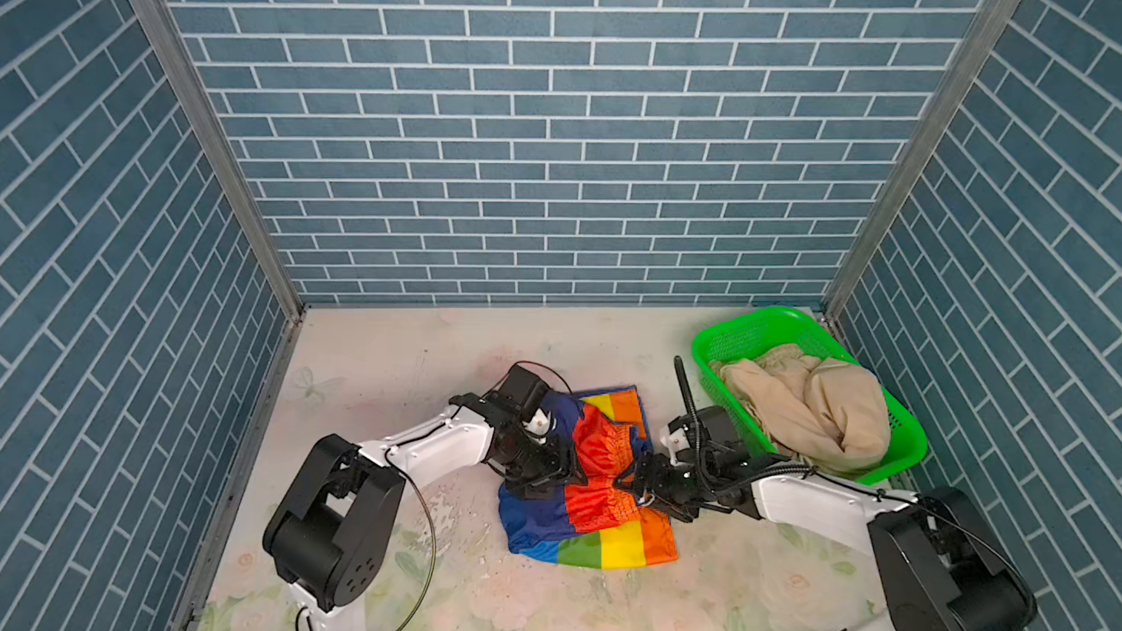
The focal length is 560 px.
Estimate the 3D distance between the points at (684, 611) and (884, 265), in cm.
76.6
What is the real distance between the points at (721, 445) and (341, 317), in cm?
87.2
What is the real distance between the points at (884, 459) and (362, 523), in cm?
86.3
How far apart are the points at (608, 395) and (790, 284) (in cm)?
52.8
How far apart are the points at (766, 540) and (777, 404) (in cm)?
23.6
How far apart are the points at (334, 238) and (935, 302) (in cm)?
111.1
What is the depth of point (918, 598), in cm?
45.4
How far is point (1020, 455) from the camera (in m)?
0.783
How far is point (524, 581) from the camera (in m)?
0.868
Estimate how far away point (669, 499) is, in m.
0.821
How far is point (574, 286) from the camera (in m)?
1.245
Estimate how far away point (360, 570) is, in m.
0.506
